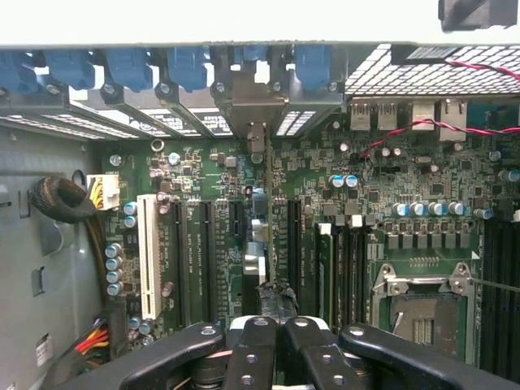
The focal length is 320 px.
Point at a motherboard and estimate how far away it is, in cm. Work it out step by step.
Pixel: (367, 236)
Opposite edges: (106, 223), (482, 241)
Span in the image = √((482 - 106)² + (241 - 223)²) = 376 px
Actual span ≈ 27.3 cm
Depth = focal length · actual span / span in the image = 320 · 27.3 / 376 = 23.2 cm
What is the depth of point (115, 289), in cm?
22.5
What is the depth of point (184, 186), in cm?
22.8
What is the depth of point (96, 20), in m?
0.076
